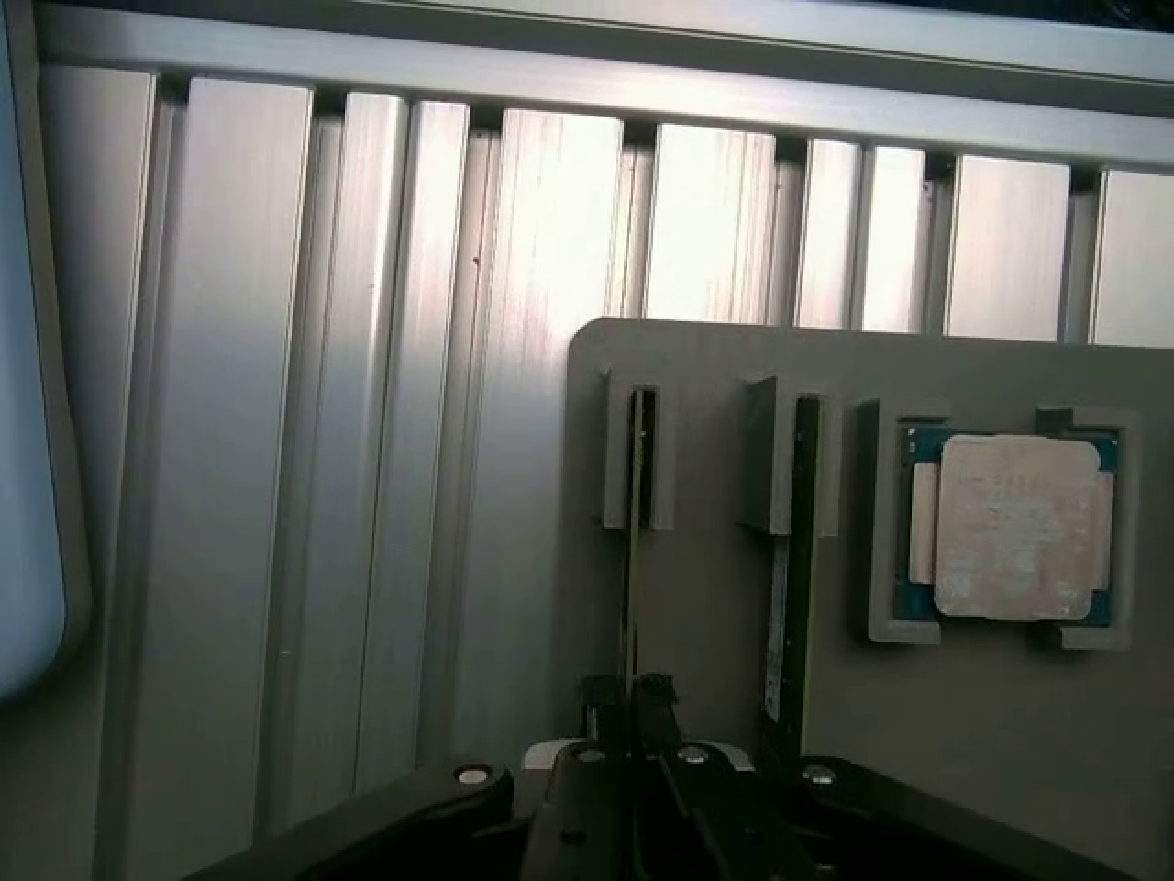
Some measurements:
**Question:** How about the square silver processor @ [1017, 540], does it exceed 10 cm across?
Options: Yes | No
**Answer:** No

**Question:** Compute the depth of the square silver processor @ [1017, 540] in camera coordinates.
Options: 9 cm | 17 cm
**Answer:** 17 cm

